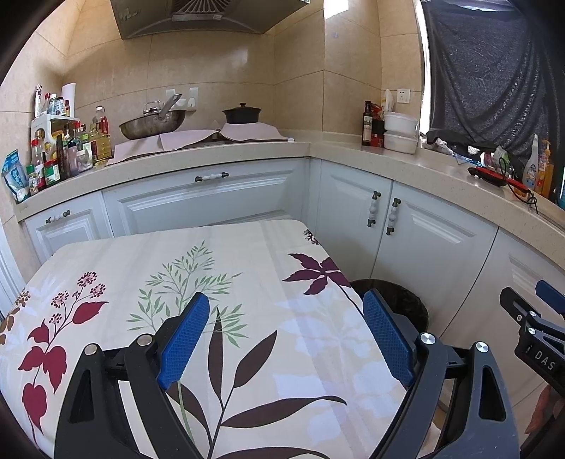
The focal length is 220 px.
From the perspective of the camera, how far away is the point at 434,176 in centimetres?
42.0

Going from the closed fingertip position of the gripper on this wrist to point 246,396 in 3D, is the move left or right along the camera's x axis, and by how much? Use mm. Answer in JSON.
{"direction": "left", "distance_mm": 40}

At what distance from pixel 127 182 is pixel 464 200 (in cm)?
92.7

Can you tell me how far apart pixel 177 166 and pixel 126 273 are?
1.288 feet

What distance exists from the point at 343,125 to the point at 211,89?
761mm

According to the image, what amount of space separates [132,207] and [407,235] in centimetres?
86.7

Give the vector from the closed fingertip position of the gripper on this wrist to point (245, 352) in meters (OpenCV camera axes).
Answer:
(-0.047, 0.101, 0.096)

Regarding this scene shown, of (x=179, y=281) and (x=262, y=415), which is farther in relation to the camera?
(x=179, y=281)

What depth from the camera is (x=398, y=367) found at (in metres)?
0.07

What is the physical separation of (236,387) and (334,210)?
2.412 ft

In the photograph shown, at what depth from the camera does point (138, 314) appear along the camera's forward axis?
253 mm

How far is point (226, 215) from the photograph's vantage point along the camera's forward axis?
0.78 meters

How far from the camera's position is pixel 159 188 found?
23.72 inches

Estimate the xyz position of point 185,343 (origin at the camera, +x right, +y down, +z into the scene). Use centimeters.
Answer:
(-4.4, 4.7, 8.0)

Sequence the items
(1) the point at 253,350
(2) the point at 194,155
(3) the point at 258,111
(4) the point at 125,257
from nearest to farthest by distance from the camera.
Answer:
1. (1) the point at 253,350
2. (4) the point at 125,257
3. (2) the point at 194,155
4. (3) the point at 258,111

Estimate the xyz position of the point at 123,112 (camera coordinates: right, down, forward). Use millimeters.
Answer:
(-863, -667, 764)

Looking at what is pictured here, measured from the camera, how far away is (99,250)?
396 mm

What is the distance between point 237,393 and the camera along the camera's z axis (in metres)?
0.18

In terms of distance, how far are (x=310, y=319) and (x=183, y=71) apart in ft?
4.28

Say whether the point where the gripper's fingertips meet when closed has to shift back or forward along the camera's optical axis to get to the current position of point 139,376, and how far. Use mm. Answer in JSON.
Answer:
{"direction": "back", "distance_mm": 82}

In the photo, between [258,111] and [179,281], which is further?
[258,111]

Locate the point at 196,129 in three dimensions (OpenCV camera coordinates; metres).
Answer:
(-0.498, -0.604, 1.034)

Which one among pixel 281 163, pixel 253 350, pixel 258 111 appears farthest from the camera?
pixel 258 111

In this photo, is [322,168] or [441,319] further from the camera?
[322,168]

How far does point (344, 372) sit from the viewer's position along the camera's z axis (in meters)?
0.20

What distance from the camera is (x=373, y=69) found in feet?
2.85

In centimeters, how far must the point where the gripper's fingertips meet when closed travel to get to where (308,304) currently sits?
18.4
